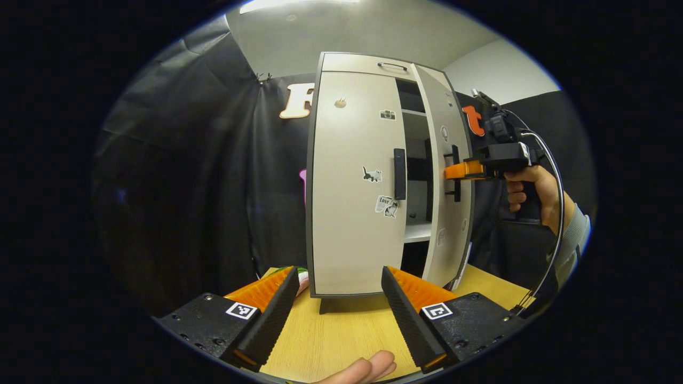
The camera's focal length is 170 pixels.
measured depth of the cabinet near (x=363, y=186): 16.5 inches.
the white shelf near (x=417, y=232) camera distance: 20.3 inches.
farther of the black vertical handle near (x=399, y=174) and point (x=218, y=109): Point (x=218, y=109).
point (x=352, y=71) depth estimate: 16.4 inches.
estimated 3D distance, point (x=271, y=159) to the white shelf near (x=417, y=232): 29.6 inches.
